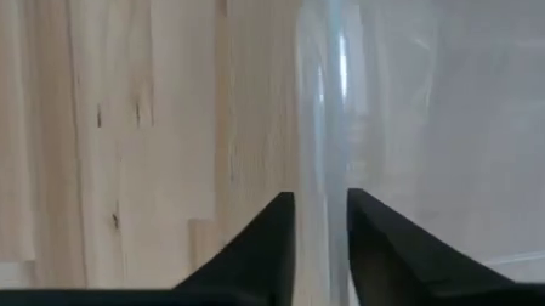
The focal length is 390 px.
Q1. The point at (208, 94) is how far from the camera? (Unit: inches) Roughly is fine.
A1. ~11 in

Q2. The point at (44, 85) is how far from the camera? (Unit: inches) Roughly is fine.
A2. ~11 in

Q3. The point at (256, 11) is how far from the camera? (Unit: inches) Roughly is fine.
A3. ~11 in

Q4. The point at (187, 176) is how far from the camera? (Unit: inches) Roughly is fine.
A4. ~12 in

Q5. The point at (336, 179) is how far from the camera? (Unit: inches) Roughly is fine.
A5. ~12 in

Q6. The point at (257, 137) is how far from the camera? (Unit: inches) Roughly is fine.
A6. ~12 in

